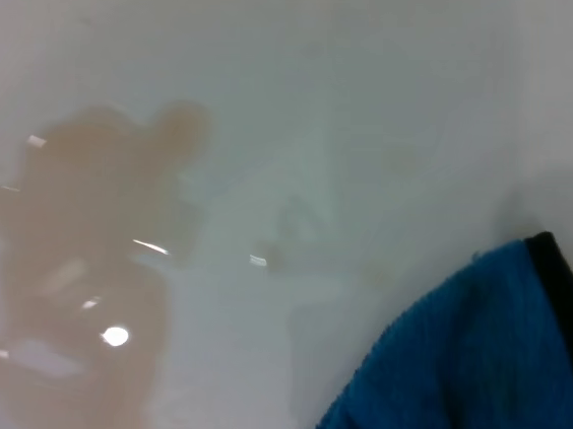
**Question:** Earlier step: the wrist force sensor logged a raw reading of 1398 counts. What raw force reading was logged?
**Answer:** 1398 counts

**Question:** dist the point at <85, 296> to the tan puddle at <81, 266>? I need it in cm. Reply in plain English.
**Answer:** My estimate is 1.1cm.

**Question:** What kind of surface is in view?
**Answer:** A shiny, pale surface

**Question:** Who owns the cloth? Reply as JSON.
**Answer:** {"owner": null, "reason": "can't tell from the photo"}

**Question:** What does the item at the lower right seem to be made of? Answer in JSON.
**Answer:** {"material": "fabric"}

